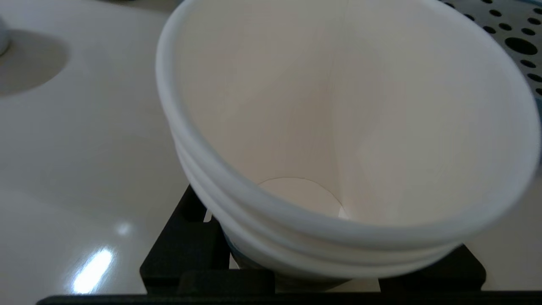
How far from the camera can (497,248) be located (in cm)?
13.7

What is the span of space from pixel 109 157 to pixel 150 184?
3.3cm

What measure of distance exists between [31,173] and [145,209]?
0.07 m

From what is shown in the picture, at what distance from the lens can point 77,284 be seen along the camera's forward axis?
4.79 inches

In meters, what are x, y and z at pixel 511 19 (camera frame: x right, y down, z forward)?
(0.149, -0.084, 0.174)

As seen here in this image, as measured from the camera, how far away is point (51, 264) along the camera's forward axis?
0.12 metres

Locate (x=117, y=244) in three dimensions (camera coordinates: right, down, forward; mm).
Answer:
(-75, 44, 132)

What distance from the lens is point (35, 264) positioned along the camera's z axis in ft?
0.41

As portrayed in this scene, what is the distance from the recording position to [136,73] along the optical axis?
203 mm

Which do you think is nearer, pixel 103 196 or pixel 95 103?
pixel 103 196

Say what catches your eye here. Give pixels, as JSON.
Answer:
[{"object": "cup", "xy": [347, 127]}]

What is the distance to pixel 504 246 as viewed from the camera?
137 mm

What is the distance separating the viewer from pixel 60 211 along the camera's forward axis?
14.0cm

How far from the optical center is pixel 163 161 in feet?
0.52

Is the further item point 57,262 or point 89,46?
point 89,46

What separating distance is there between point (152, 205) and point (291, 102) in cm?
8.9

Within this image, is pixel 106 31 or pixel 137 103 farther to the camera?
pixel 106 31
